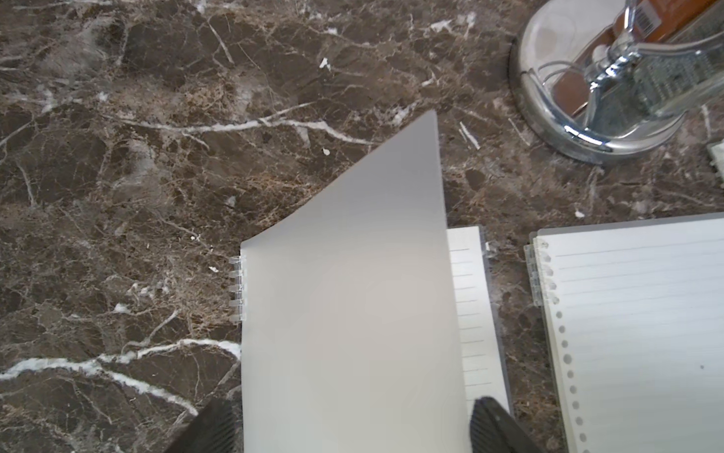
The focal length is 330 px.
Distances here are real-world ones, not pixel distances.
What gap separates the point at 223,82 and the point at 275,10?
0.257 ft

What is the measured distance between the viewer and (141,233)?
24.5 centimetres

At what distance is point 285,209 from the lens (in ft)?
0.837

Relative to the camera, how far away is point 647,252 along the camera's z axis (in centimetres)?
26.1

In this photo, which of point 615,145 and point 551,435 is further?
point 615,145

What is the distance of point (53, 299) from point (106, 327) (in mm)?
44

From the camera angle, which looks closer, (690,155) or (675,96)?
(675,96)

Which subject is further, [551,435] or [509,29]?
[509,29]

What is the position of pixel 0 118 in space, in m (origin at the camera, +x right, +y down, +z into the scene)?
(-0.291, -0.081, 0.256)

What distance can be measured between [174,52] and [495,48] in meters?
0.277

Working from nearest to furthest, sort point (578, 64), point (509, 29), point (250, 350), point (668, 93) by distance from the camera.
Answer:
point (250, 350) < point (668, 93) < point (578, 64) < point (509, 29)

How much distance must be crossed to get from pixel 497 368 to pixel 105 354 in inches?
10.90

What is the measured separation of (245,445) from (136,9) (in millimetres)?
342

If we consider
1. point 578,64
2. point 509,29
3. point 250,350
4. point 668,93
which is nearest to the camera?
point 250,350

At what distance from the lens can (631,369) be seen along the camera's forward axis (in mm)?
242

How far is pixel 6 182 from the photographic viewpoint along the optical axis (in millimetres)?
246

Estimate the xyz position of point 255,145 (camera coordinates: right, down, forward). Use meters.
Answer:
(-0.086, -0.061, 0.265)

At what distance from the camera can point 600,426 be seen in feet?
0.764

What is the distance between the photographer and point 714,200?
281mm

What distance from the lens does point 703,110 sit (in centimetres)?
29.8

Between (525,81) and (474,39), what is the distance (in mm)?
59

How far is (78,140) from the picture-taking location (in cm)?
25.6

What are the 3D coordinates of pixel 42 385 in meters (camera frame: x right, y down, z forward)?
(-0.219, 0.102, 0.219)
